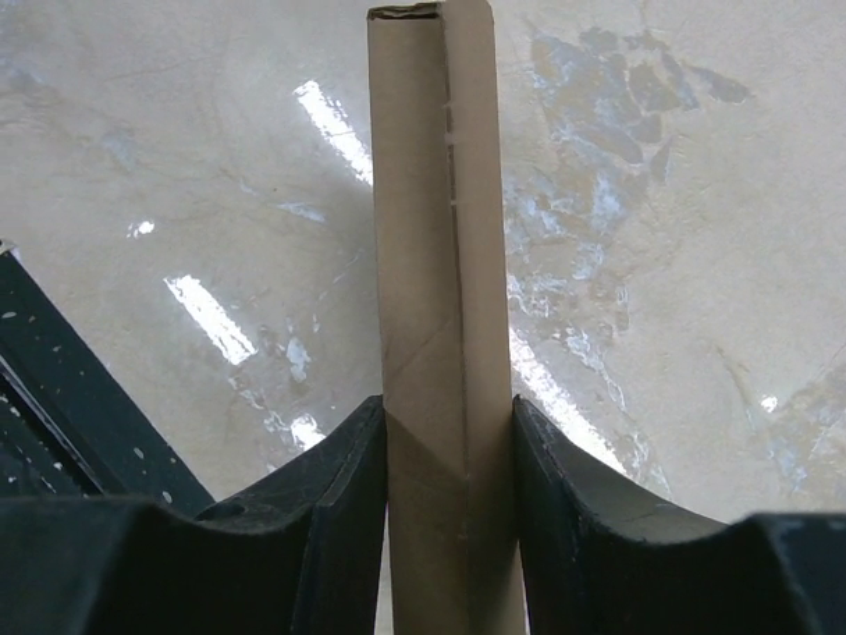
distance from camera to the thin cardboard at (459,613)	13 cm
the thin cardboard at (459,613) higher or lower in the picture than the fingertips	lower
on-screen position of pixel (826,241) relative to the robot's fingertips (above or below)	above
